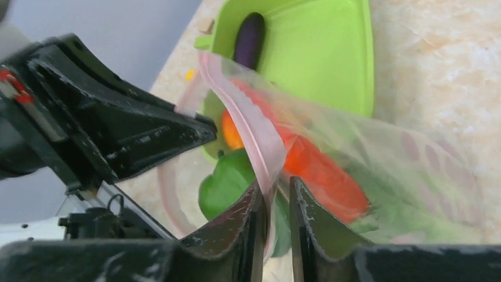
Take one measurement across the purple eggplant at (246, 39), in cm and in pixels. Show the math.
True span ~ 5.1 cm
Endpoints: (236, 37), (262, 43)
Apparent span = sqrt((262 - 236)**2 + (43 - 37)**2) = 27 px
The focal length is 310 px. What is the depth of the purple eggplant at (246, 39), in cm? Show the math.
Depth = focal length * true span / apparent span = 310 * 5.1 / 27 = 58.6 cm
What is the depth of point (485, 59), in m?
0.407
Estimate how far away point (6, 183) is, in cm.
61.7
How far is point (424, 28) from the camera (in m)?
0.462
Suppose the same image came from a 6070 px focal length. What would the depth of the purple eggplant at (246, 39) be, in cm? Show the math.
Depth = focal length * true span / apparent span = 6070 * 5.1 / 27 = 1146.6 cm
